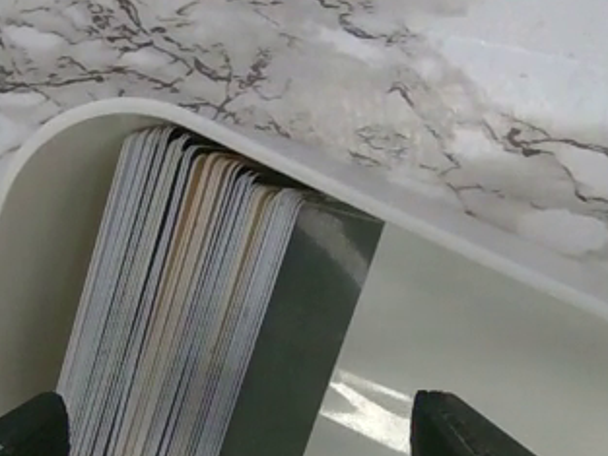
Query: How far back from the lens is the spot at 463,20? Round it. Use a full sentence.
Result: Relative to the camera, the spot at 463,20 sits at a depth of 22 cm.
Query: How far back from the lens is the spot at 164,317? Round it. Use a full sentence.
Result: Relative to the camera, the spot at 164,317 sits at a depth of 19 cm.
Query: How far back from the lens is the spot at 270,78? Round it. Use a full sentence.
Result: Relative to the camera, the spot at 270,78 sits at a depth of 24 cm.
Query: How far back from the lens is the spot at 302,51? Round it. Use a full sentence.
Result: Relative to the camera, the spot at 302,51 sits at a depth of 23 cm.
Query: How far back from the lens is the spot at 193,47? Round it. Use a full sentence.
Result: Relative to the camera, the spot at 193,47 sits at a depth of 24 cm.
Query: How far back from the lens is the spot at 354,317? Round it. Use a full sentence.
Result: Relative to the camera, the spot at 354,317 sits at a depth of 23 cm.
